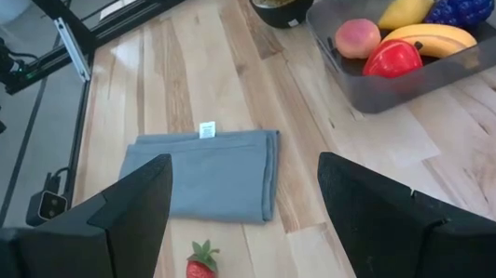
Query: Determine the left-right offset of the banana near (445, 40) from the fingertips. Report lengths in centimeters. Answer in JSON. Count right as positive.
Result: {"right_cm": 24}
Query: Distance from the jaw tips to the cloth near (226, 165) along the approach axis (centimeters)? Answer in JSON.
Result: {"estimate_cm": 24}
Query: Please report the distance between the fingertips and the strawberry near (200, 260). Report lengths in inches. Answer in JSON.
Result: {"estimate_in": 10}
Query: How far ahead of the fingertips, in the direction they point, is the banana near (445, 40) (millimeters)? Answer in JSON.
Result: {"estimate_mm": 239}
